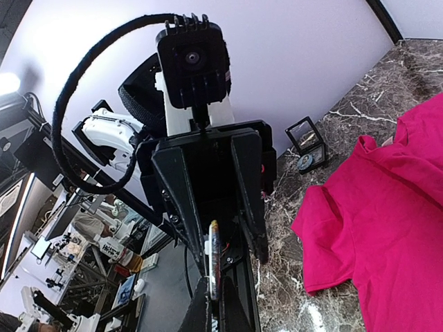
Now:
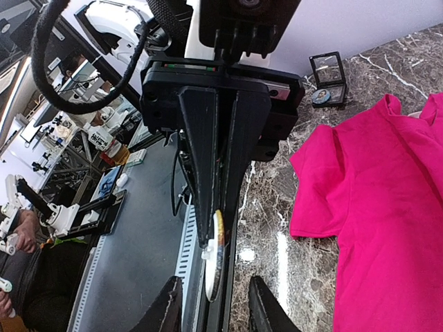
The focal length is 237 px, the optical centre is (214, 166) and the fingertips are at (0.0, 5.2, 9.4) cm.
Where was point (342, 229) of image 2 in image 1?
[355, 270]
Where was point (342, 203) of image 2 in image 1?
[347, 247]
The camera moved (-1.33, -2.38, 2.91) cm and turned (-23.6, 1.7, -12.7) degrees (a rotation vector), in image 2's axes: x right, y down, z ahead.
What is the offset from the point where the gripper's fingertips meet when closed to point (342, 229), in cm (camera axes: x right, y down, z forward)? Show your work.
In image 1: (355, 270)
Lens distortion: too large to triangulate
Depth by eye: about 27.6 cm
Right of the camera: about 17.0 cm
Down from the camera: about 8.3 cm
From the fingertips = (right, down, depth) - fingertips = (17.0, 8.3, 27.6) - (0.0, 5.2, 9.4) = (17.0, 3.1, 18.2) cm
Between the fingers? no
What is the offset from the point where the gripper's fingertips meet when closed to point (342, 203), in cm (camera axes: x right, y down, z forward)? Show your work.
In image 1: (347, 247)
Lens distortion: too large to triangulate
Depth by eye: about 29.5 cm
Right of the camera: about 17.7 cm
Down from the camera: about 5.1 cm
From the fingertips = (right, down, depth) - fingertips = (17.7, 5.1, 29.5) - (0.0, 5.2, 9.4) = (17.7, -0.1, 20.1) cm
Between the fingers? no
